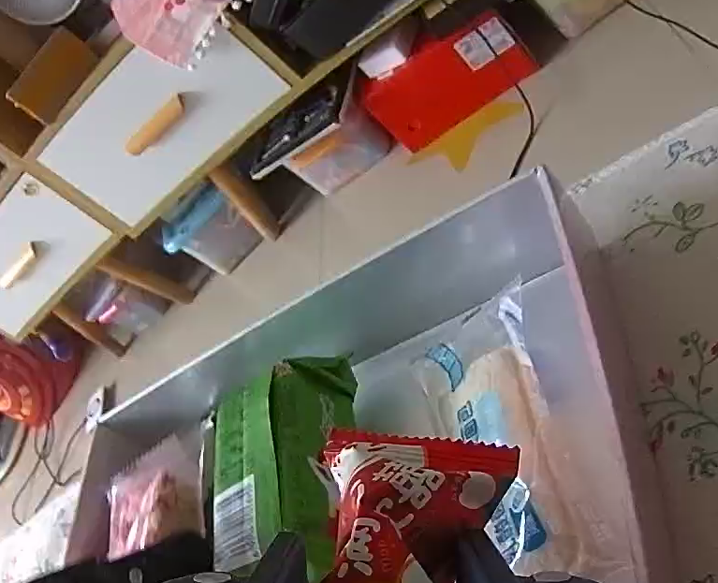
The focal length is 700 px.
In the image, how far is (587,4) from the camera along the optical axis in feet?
2.792

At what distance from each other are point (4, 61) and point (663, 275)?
3.650 feet

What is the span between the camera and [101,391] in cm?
128.3

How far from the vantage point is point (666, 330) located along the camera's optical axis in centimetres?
20.2

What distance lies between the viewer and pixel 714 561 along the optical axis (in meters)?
0.153

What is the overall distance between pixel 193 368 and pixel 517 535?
17.1 centimetres

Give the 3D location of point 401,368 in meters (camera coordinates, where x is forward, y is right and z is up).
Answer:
(0.264, 0.016, -0.029)

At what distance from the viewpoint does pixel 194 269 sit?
1261 millimetres

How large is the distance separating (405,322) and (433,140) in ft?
2.458

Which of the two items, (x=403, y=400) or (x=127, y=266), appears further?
(x=127, y=266)

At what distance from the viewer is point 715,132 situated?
231 mm

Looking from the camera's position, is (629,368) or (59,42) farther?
(59,42)

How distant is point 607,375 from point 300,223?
3.204ft

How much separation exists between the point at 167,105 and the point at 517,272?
0.787 meters

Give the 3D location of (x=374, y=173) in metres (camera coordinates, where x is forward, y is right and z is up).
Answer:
(1.041, 0.023, 0.177)

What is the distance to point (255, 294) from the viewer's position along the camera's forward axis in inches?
43.29

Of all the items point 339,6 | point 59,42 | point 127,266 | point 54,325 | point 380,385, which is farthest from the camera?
point 54,325

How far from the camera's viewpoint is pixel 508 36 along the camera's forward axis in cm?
87.0

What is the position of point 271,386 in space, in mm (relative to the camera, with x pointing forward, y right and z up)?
(240, -31, -33)

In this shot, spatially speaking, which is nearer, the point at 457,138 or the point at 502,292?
the point at 502,292

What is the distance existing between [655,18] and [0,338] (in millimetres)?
1342

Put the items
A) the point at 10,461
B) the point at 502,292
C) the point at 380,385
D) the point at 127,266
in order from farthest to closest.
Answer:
the point at 10,461
the point at 127,266
the point at 380,385
the point at 502,292

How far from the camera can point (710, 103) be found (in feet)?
2.195
